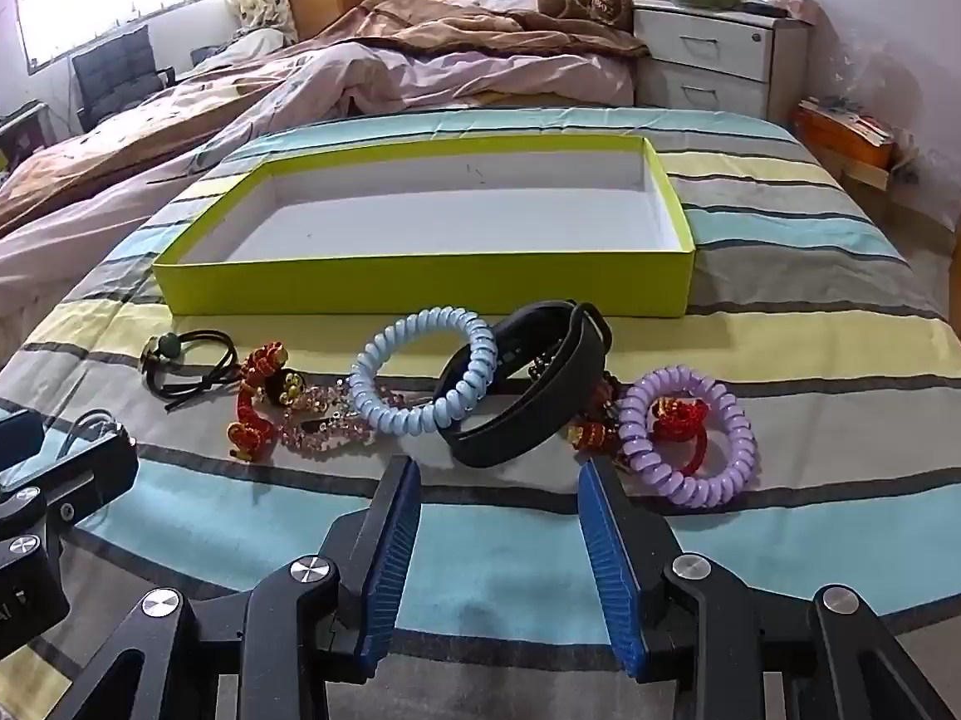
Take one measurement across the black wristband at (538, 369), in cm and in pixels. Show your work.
True size ~ 6.2 cm
Endpoints: (490, 466), (573, 303)
Apparent size = sqrt((573 - 490)**2 + (466 - 303)**2) = 183 px
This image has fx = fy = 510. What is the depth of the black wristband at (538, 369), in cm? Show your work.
Distance from the camera = focal length * true size / apparent size = 510 * 6.2 / 183 = 17.3 cm
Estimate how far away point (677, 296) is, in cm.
21.2
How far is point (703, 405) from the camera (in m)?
0.16
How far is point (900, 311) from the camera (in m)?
0.21
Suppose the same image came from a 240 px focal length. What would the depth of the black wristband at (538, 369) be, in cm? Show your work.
Distance from the camera = focal length * true size / apparent size = 240 * 6.2 / 183 = 8.1 cm
